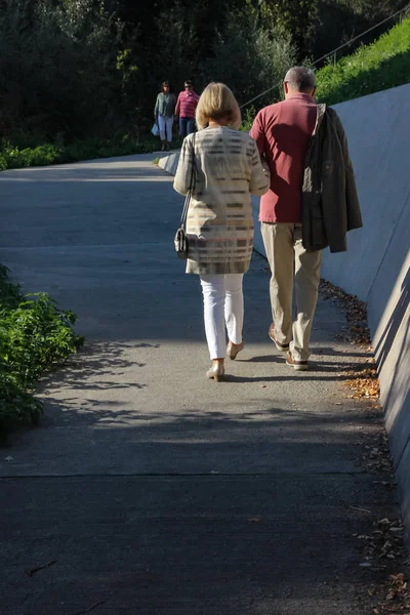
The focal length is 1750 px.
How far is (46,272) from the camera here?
17.8 m

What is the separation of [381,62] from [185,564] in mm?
23171

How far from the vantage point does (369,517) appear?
7.12 metres

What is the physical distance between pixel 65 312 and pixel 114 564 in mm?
6474

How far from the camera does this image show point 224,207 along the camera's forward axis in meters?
10.6

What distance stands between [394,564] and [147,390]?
4.40 metres

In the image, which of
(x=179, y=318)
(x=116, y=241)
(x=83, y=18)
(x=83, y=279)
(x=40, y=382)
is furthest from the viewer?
(x=83, y=18)

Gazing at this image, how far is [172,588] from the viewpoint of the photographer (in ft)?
20.1

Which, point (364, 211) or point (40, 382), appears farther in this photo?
point (364, 211)

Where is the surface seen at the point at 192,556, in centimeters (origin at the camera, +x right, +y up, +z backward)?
(-5, -93, -656)

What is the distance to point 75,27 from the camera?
223ft

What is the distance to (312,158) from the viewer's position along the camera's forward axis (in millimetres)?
10777

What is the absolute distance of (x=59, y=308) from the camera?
581 inches

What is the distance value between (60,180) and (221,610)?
29.8 meters

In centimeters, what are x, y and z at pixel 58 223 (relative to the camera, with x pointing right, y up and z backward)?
(-201, 115, -2404)

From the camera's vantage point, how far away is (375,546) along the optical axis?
6.63 meters

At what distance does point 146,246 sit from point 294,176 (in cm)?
964

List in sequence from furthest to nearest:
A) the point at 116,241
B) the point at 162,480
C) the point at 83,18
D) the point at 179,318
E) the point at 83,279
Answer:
the point at 83,18, the point at 116,241, the point at 83,279, the point at 179,318, the point at 162,480

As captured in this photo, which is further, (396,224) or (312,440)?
(396,224)

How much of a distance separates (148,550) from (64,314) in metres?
6.51

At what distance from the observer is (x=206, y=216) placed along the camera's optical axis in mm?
10613

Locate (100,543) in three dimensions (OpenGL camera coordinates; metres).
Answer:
(-0.40, -0.92, -6.78)

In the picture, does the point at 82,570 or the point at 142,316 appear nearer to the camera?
the point at 82,570
